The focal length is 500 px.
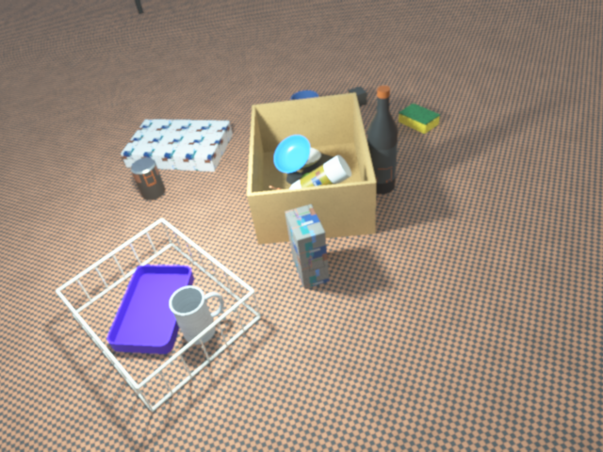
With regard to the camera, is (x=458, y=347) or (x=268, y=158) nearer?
(x=458, y=347)

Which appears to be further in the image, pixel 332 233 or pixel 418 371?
pixel 332 233

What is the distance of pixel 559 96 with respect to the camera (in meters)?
1.614

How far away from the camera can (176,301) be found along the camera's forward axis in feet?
3.477

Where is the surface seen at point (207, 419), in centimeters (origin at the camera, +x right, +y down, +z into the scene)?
(-18.5, 38.0, 96.4)

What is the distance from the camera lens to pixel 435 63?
1.838 m

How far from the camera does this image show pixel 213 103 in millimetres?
1808

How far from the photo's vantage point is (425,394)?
3.172 feet

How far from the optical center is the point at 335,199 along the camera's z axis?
46.56 inches

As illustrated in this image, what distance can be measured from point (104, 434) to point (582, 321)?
3.242 ft

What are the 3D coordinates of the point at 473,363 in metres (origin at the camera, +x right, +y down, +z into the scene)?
(0.337, 0.270, 1.004)

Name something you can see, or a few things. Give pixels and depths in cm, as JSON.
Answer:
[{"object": "box", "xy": [180, 144], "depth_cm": 154.3}, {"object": "sponge", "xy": [418, 118], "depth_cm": 154.3}, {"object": "mug", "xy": [195, 318], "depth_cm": 102.4}, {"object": "bowl", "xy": [292, 153], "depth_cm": 133.9}]

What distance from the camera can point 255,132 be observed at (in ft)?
4.575

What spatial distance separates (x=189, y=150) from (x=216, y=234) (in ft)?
1.114

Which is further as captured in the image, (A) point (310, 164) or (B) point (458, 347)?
(A) point (310, 164)

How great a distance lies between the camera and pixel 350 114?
147.5 cm

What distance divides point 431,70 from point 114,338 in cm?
139.5

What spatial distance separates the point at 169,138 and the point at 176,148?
0.066 metres
